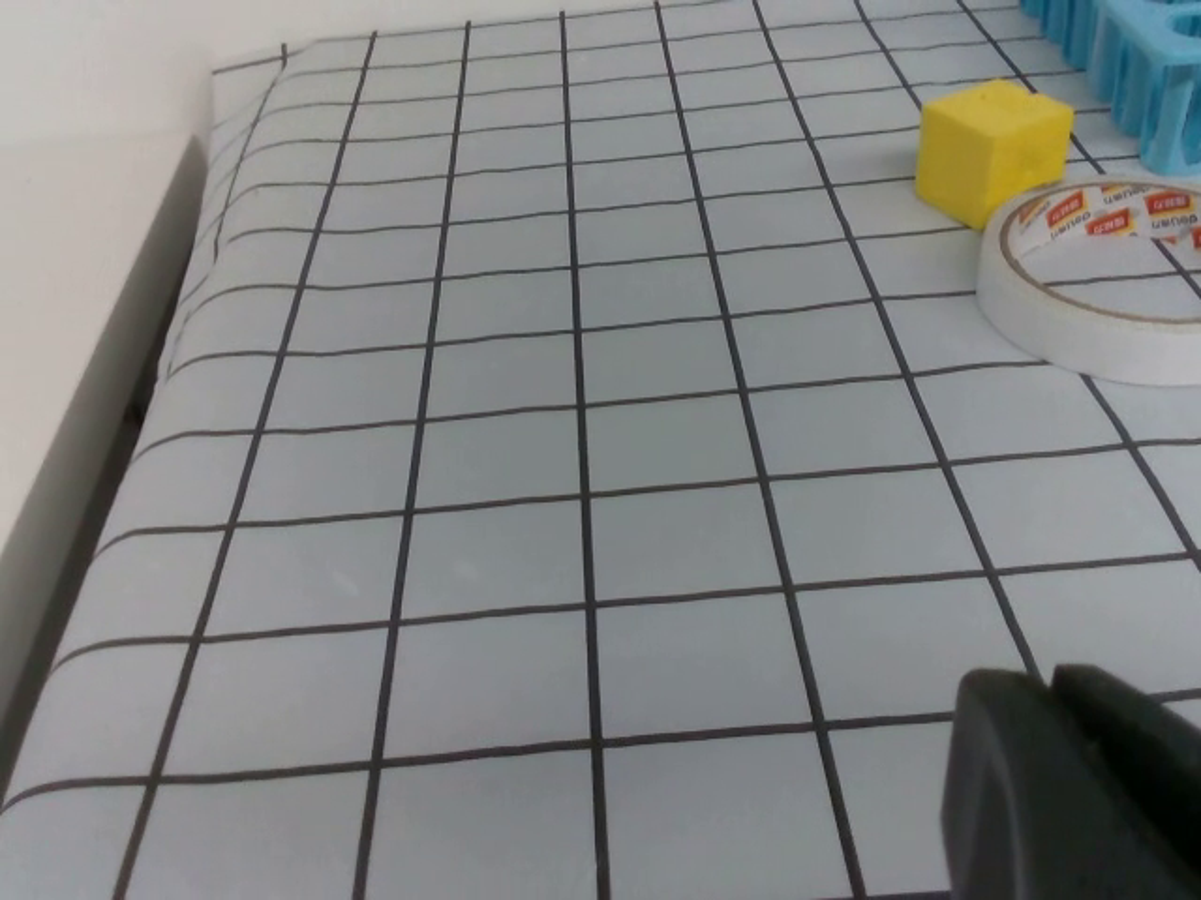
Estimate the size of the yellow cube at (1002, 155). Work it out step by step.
Actual span ≈ 4.9 cm
Edges: (920, 147), (1064, 162)
Apparent span = sqrt((1064 - 920)^2 + (162 - 147)^2) = 145 px
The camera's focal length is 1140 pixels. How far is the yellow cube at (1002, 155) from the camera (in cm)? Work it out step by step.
Depth = focal length * actual span / apparent span = 1140 * 4.9 / 145 = 38.5 cm
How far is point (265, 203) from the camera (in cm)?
47.2
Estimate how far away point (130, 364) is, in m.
0.515
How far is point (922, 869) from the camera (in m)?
0.225
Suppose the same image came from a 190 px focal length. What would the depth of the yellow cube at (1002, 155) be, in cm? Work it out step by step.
Depth = focal length * actual span / apparent span = 190 * 4.9 / 145 = 6.4 cm
